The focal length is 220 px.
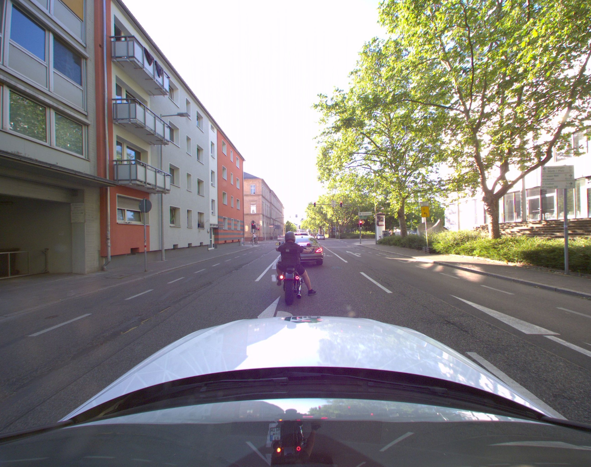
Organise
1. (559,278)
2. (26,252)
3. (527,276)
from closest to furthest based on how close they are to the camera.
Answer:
(559,278) < (527,276) < (26,252)

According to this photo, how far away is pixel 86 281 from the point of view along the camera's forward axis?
7629 millimetres

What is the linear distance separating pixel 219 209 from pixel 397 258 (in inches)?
682

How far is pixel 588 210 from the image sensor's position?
17.0 meters

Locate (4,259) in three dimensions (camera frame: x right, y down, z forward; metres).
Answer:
(-11.32, 1.02, 8.49)

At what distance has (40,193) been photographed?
785cm

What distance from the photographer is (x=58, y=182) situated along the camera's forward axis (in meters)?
7.94

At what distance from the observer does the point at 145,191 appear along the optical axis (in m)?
12.0

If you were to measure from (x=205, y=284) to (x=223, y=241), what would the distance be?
1703cm

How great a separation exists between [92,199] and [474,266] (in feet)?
52.9

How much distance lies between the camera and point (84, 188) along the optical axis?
29.0ft

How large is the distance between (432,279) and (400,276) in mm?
952

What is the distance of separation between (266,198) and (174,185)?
4234 centimetres

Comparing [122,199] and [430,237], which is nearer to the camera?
[122,199]

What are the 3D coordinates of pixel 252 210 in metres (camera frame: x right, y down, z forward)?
(-10.47, -4.85, 49.29)

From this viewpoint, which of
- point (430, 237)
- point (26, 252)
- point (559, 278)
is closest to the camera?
point (559, 278)

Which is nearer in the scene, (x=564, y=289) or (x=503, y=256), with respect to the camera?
(x=564, y=289)

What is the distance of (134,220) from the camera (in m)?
11.9

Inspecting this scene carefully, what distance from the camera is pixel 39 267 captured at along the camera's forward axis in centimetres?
908

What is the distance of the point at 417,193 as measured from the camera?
20.9m

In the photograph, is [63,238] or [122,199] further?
[122,199]

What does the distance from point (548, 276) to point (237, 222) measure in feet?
92.2

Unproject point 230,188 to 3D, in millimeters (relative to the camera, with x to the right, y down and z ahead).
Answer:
(-8203, -5177, 26330)
